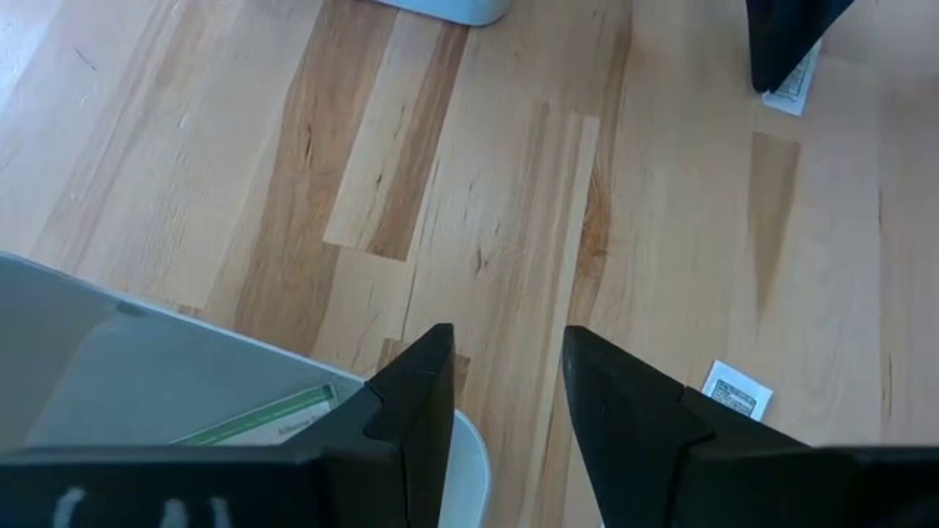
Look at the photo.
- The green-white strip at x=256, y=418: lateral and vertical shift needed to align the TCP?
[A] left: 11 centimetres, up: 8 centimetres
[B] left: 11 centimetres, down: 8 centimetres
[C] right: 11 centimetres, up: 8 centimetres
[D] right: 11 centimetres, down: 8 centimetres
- [B]
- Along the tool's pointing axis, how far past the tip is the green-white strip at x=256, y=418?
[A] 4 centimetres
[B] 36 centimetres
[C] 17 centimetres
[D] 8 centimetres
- [D]
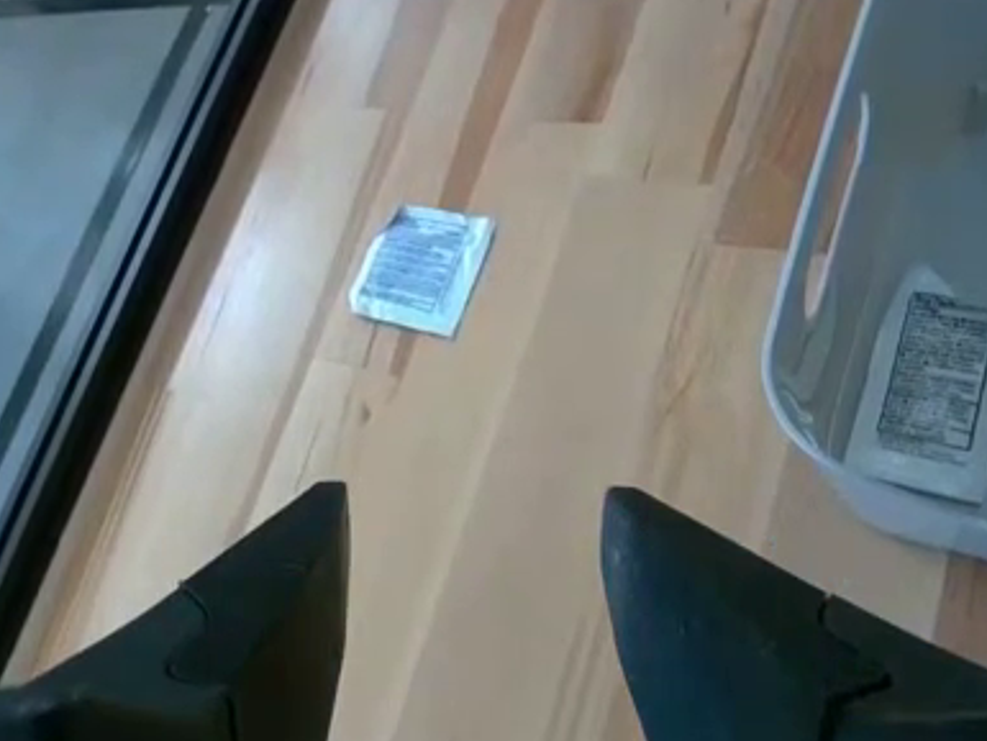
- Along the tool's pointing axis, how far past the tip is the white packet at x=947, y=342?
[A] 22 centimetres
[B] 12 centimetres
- [B]
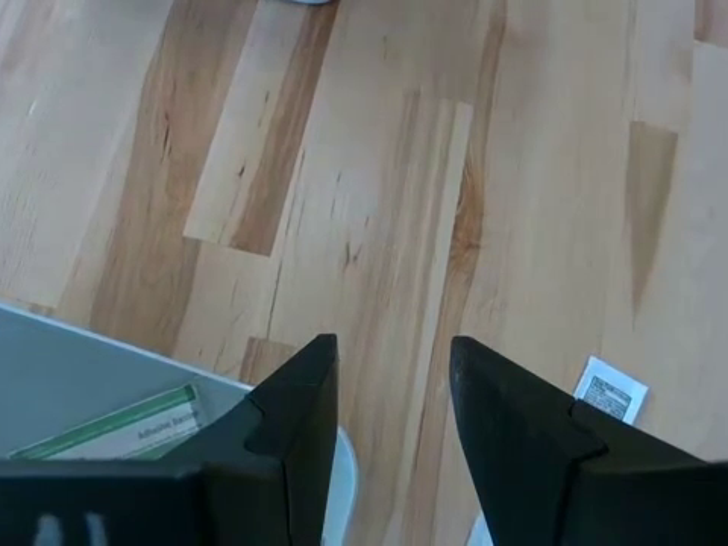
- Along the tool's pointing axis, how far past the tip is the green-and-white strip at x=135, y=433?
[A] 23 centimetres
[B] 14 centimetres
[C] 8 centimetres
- [C]
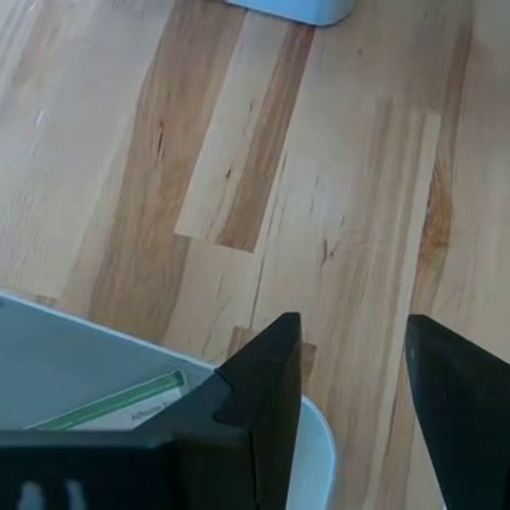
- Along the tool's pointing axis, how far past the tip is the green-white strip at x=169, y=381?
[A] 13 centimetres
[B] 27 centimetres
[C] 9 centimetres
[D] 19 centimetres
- [C]
